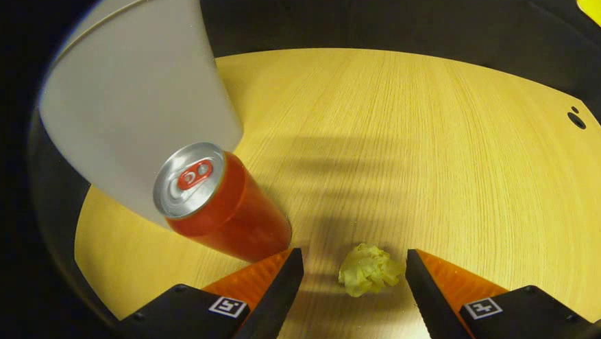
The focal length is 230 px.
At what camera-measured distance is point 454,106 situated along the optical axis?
243mm

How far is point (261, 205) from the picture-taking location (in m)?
0.123

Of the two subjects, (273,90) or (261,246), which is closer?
(261,246)

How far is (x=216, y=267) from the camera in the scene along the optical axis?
0.172 meters

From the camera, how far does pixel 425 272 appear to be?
93mm

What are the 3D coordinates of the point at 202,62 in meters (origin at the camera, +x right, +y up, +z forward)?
(-0.088, 0.099, 0.150)

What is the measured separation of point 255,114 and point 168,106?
16.8 centimetres

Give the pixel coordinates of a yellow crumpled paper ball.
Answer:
(369,269)

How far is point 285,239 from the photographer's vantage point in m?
0.161

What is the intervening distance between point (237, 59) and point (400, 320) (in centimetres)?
64.6

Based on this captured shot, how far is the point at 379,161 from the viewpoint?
0.683 ft

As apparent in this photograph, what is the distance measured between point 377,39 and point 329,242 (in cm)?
46.8

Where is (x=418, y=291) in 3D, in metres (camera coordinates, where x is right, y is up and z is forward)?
(0.062, -0.080, 0.092)

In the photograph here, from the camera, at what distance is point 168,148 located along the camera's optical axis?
0.154 metres

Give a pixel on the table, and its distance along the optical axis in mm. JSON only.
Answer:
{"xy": [441, 140], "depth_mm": 209}

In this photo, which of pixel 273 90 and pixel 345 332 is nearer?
pixel 345 332

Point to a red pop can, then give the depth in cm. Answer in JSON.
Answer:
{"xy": [221, 205], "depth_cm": 9.3}

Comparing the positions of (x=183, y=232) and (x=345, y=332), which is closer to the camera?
(x=183, y=232)

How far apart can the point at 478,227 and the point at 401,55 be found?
417 mm

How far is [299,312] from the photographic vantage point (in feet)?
0.447
